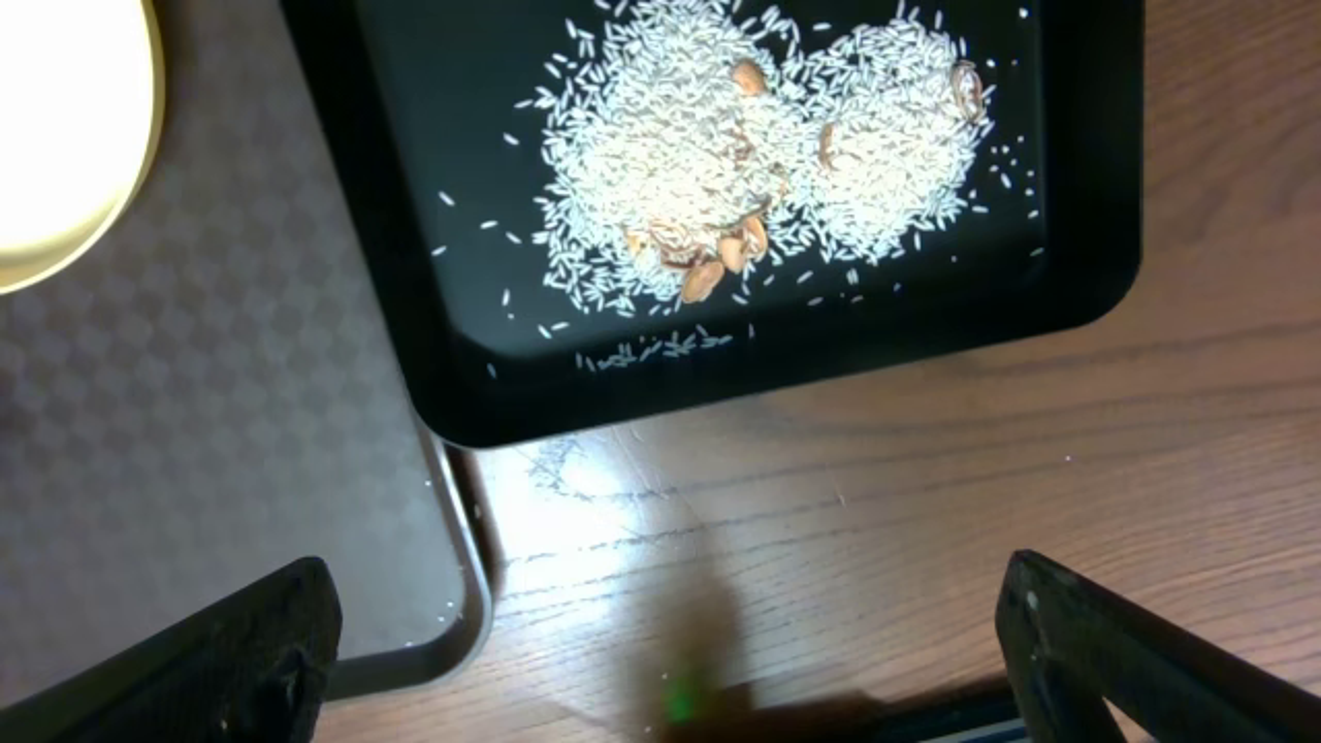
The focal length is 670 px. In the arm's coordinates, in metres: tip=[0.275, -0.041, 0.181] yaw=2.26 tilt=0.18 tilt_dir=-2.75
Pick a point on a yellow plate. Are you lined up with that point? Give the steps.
Yellow plate: pixel (79, 44)
Spot straight below the gripper: (631, 337)
Gap right in the image ≈ -0.196 m
Gap up in the image ≈ 0.108 m
Image right, in the arm's axes = (cos(yaw), sin(yaw)) = (cos(2.26), sin(2.26)) = (-0.636, 0.772)
Image up, in the arm's axes = (-sin(yaw), cos(yaw)) = (-0.772, -0.636)
Move = gap right × image right + gap up × image up = -0.196 × (-0.636, 0.772) + 0.108 × (-0.772, -0.636) = (0.041, -0.220) m
Goal = tip + move = (0.275, -0.041) + (0.041, -0.220) = (0.316, -0.261) m
Distance to move = √(0.041² + (-0.220)²) = 0.224 m
Lined up (within 0.02 m)? 0.224 ≥ 0.02, so no
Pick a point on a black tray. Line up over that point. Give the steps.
Black tray: pixel (420, 65)
Spot straight below the gripper: (631, 337)
Gap right in the image ≈ -0.078 m
Gap up in the image ≈ 0.105 m
Image right, in the arm's axes = (cos(yaw), sin(yaw)) = (cos(2.26), sin(2.26)) = (-0.636, 0.772)
Image up, in the arm's axes = (-sin(yaw), cos(yaw)) = (-0.772, -0.636)
Move = gap right × image right + gap up × image up = -0.078 × (-0.636, 0.772) + 0.105 × (-0.772, -0.636) = (-0.031, -0.127) m
Goal = tip + move = (0.275, -0.041) + (-0.031, -0.127) = (0.244, -0.168) m
Distance to move = √((-0.031)² + (-0.127)²) = 0.131 m
Lined up before moving (within 0.02 m)? 0.131 ≥ 0.02, so no
